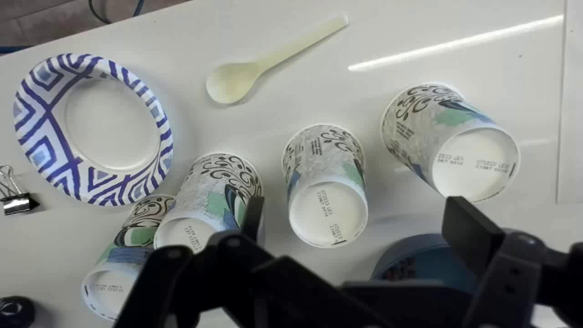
At what distance from the camera does the spot at pixel (509, 158) appear?
Looks like 23.7 centimetres.

How far does the patterned paper bowl at (113, 127) lie from the point of view of this shot?
The patterned paper bowl at (113, 127) sits about 35.4 centimetres away.

How far into the scene is the spot at pixel (566, 143), counting from the camera?
Roughly 34.0 centimetres from the viewpoint.

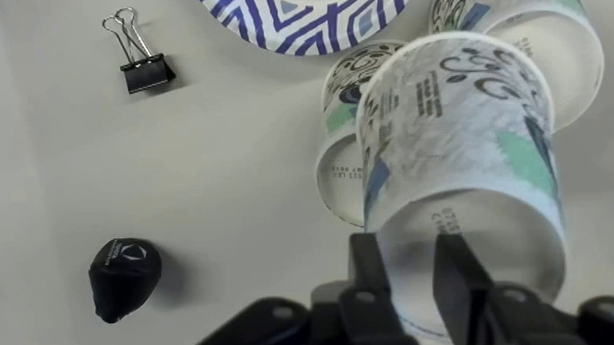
At what distance from the camera does the spot at pixel (89, 113) appear?
Looks like 44.3 centimetres.

How far does the spot at pixel (433, 307) lie from the point of view of this shot?
The spot at pixel (433, 307) sits about 18.7 centimetres away.

How far into the scene is the purple-patterned paper plate at (302, 25), counting from the camera?
Roughly 35.8 centimetres from the viewpoint.

